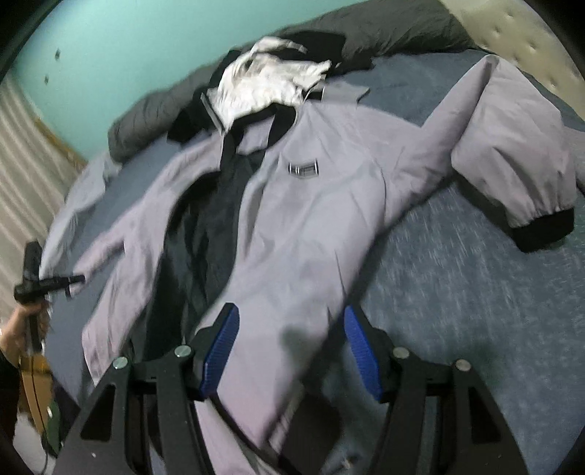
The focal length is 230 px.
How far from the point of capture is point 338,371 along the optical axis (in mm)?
174

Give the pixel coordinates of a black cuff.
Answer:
[544, 230]

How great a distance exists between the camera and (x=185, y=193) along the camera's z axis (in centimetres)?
33.9

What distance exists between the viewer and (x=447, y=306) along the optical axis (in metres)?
0.17

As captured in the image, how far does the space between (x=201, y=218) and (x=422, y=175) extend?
12.81 inches

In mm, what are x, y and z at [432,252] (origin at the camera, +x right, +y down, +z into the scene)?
(146, 3, 202)

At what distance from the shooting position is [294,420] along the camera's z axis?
155 millimetres

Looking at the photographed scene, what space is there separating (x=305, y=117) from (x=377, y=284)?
30.7cm

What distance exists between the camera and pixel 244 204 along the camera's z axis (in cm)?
29.4

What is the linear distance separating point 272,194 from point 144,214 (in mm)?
266

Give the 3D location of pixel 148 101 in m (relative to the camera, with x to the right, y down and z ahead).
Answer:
(-0.744, -0.772, 0.807)

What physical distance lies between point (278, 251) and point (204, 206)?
0.634ft

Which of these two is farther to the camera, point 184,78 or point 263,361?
point 184,78

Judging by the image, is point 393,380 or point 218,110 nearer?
point 393,380

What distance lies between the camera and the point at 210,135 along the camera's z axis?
579 mm

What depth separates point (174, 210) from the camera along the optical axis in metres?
0.33

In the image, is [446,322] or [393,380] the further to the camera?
[446,322]

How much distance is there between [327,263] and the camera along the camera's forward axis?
19.5 centimetres
